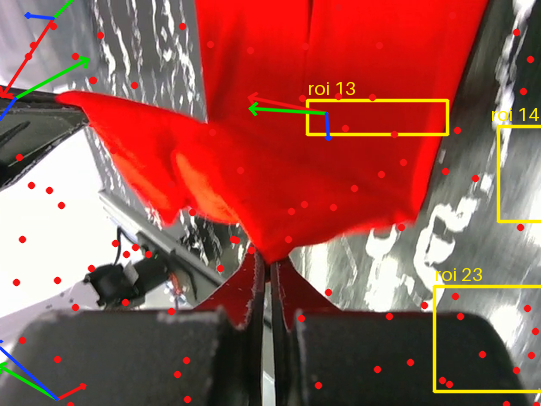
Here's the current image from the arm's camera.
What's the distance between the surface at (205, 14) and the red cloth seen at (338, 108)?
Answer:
Around 5.8 in, point to point.
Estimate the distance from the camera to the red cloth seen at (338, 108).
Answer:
I'd say 9.2 in.
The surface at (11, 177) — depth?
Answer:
9.1 in.
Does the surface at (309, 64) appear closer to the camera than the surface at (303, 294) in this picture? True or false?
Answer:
false
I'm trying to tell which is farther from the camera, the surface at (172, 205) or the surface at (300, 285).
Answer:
The surface at (172, 205), by depth.
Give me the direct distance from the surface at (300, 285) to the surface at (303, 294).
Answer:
About 0.3 in.
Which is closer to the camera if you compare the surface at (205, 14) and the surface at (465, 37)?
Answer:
The surface at (465, 37).
